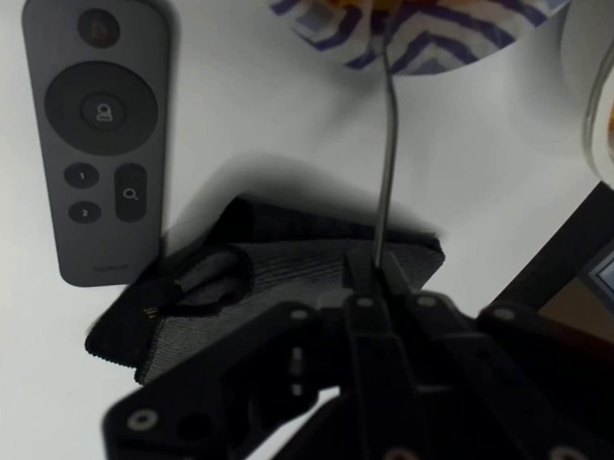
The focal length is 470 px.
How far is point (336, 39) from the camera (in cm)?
15.1
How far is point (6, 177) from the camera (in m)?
0.19
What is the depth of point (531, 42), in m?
0.21
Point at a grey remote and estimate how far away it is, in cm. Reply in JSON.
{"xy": [96, 40], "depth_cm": 15.8}
